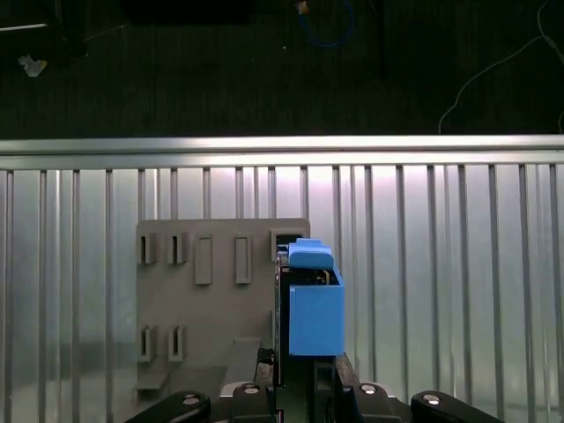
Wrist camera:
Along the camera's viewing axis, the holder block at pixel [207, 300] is 41 cm out.
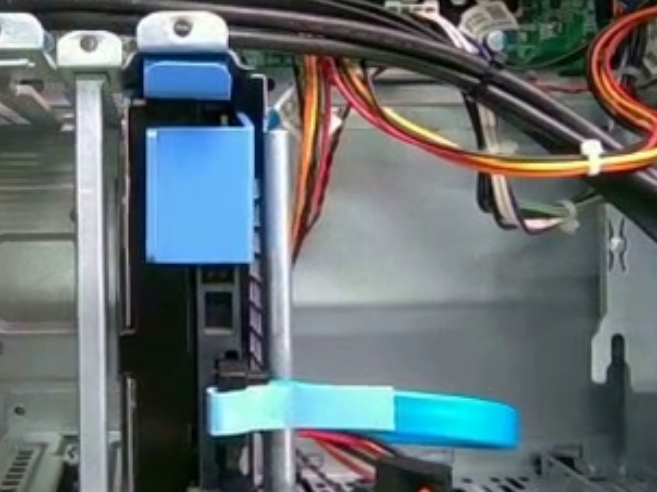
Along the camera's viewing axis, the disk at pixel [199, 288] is 17 cm out.
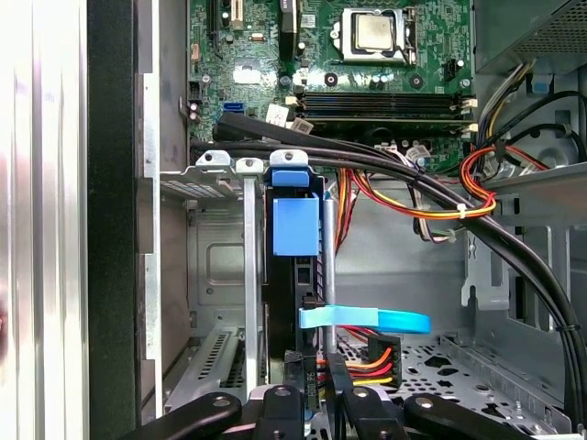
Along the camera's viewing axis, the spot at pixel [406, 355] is 30 cm out.
